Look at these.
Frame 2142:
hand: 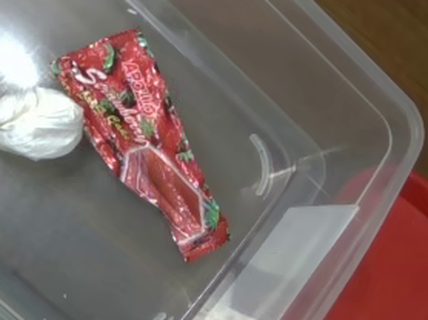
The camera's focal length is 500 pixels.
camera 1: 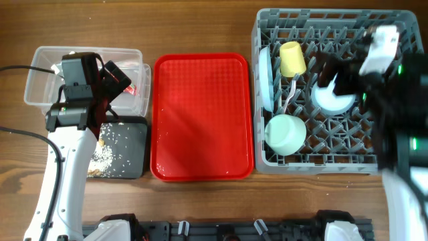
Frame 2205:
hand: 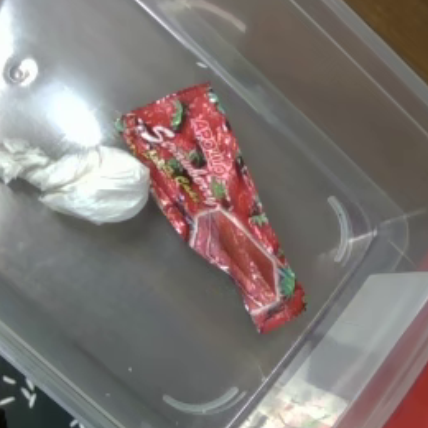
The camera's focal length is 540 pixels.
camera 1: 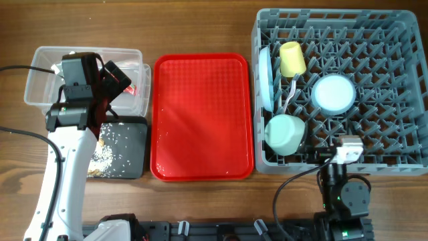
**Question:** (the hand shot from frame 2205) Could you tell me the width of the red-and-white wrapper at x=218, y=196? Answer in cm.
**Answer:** 4.5 cm

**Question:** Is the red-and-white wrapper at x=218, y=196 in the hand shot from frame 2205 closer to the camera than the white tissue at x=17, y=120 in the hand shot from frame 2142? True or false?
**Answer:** False

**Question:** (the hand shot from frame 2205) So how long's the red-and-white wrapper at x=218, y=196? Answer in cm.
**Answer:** 13.6 cm

